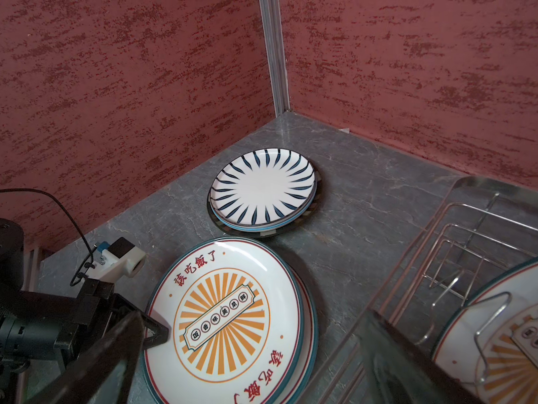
Measured against the dish rack located at 454,261 and the blue-rimmed plate located at 226,299, the gripper tips sit closer to the blue-rimmed plate.
